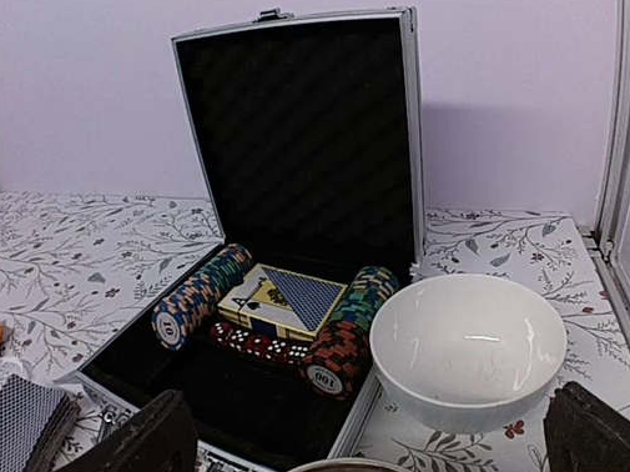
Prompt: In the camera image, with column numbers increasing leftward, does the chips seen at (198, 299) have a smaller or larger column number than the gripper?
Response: larger

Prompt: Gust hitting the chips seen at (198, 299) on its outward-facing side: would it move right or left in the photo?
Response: right

